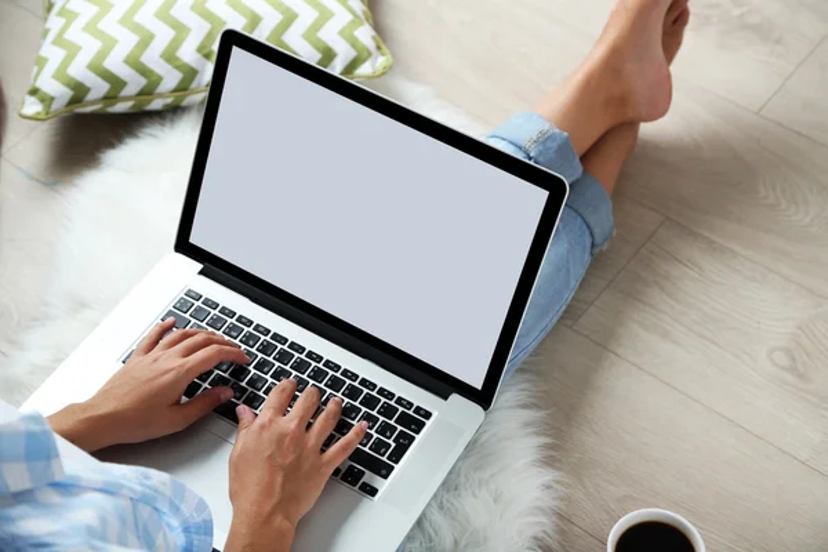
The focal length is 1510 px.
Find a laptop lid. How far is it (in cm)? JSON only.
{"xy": [366, 220], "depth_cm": 141.0}
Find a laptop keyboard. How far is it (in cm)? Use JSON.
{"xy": [307, 370], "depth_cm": 145.1}
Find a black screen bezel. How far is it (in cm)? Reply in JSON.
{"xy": [418, 124], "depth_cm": 133.5}
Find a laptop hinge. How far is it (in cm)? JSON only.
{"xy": [329, 331], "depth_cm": 147.2}
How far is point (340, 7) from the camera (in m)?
1.854
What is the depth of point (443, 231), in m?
1.368
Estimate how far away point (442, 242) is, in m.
1.374
